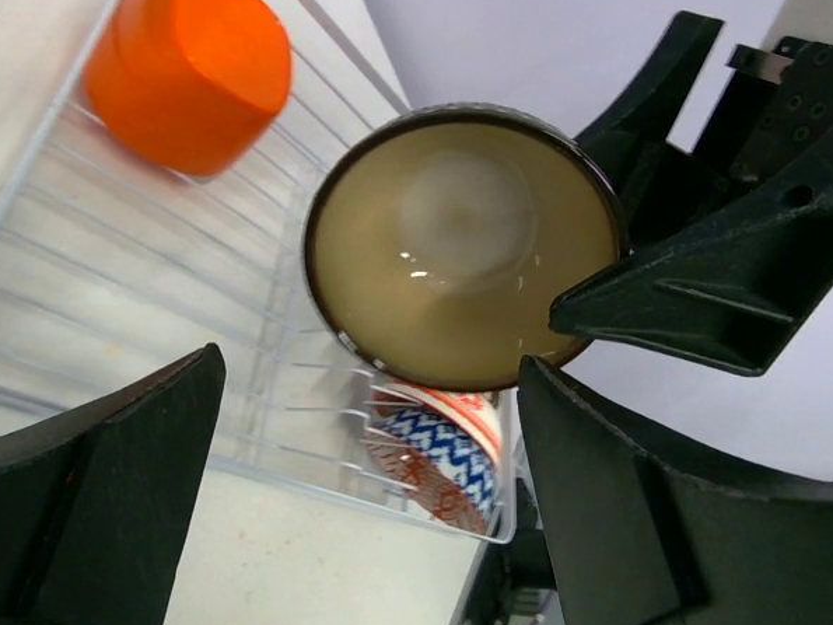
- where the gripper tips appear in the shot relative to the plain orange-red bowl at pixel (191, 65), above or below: below
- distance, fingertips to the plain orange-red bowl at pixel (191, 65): 0.227 meters
